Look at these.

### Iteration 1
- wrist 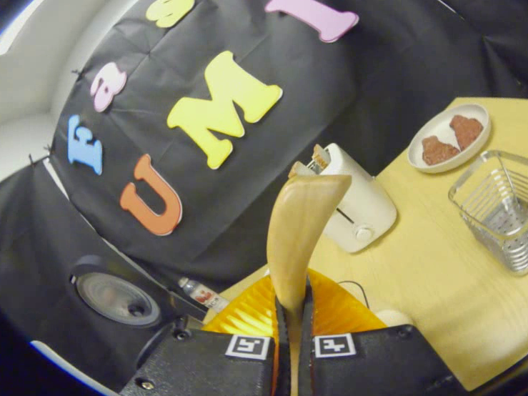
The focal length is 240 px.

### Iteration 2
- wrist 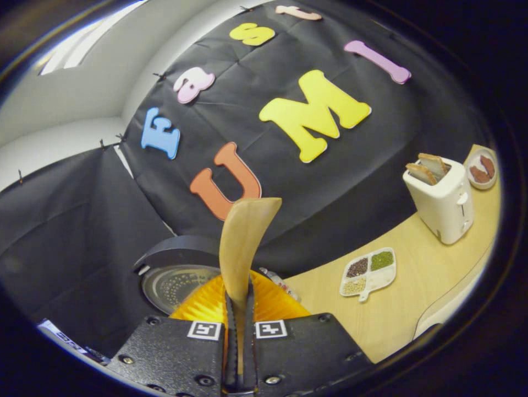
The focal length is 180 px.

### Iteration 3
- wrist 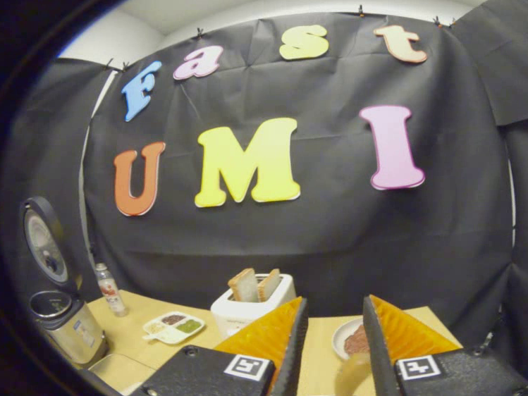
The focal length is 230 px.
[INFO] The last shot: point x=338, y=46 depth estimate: 68.5 centimeters.

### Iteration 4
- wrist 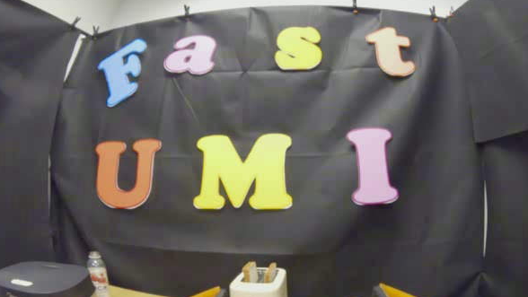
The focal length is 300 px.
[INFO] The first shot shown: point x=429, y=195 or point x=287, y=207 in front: Point x=287, y=207.
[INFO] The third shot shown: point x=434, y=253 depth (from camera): 53.2 centimeters.
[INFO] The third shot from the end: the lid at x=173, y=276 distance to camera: 18.5 centimeters.
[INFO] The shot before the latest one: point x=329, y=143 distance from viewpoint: 65.9 centimeters.
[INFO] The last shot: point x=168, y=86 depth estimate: 117.0 centimeters.
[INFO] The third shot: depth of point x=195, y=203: 76.2 centimeters.
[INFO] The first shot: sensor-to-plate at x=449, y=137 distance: 37.9 centimeters.
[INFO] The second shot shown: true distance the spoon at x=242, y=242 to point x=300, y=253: 65.8 centimeters.
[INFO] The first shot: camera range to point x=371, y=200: 35.0 centimeters.
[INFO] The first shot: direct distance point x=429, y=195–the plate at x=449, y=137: 19.2 centimeters.
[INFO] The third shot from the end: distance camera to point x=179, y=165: 77.9 centimeters.
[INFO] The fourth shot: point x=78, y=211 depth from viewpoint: 102.8 centimeters.
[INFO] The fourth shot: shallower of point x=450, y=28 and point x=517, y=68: Point x=517, y=68.
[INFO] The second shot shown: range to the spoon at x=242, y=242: 9.5 centimeters.
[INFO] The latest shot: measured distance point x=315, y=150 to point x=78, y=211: 102.6 centimeters.
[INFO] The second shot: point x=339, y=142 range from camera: 56.6 centimeters.
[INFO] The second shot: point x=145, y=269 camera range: 15.9 centimeters.
